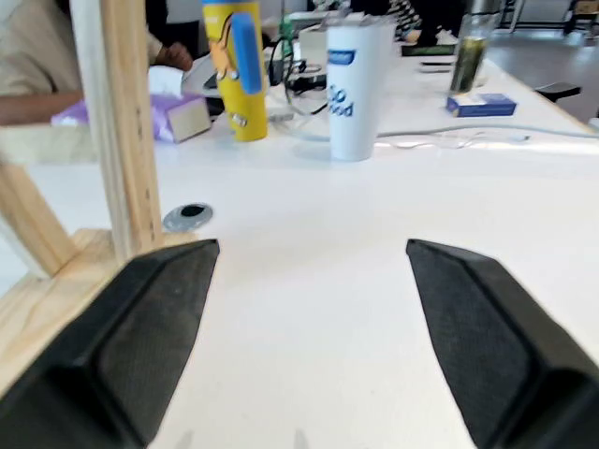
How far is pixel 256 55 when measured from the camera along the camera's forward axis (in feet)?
1.393

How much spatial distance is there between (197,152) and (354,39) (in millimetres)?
309

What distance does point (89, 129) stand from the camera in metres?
0.178

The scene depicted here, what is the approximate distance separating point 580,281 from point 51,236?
45.5cm

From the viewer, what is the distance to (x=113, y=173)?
161 millimetres

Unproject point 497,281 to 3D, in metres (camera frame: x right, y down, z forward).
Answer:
(0.043, 0.010, 0.063)

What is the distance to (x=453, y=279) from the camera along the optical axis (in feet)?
0.235

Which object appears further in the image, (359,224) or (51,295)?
(359,224)

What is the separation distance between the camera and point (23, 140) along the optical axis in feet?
0.627

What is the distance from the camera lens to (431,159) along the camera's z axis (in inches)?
16.83

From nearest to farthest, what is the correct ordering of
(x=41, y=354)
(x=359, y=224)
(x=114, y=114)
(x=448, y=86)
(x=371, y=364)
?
(x=41, y=354) → (x=114, y=114) → (x=371, y=364) → (x=359, y=224) → (x=448, y=86)

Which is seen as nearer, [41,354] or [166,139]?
[41,354]

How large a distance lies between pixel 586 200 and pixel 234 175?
0.444 metres

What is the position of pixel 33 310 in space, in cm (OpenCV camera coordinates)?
(-21.6, 5.8, 22.5)

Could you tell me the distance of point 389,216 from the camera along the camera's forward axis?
1.065 feet

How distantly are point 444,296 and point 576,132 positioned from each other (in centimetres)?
60.6

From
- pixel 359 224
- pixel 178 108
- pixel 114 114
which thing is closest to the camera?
pixel 114 114

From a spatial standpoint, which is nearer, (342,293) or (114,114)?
(114,114)

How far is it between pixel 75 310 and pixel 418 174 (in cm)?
40.6

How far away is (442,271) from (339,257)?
20.1cm

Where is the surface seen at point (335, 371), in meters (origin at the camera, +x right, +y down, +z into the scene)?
(0.021, 0.091, 0.193)

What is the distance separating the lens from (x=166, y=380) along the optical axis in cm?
6.8

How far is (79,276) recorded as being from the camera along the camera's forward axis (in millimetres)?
250
